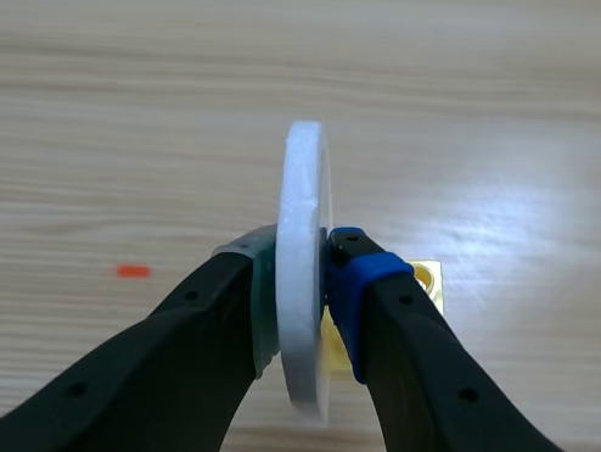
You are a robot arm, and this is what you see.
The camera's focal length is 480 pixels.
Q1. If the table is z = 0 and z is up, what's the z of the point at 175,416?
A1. Roughly 12.3 cm

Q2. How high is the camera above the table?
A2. Roughly 20.6 cm

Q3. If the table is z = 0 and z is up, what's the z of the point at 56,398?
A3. Roughly 14.0 cm

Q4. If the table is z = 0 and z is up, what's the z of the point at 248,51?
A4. Roughly 0.0 cm

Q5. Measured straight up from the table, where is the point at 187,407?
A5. Roughly 11.9 cm

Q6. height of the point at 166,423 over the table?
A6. Roughly 12.5 cm

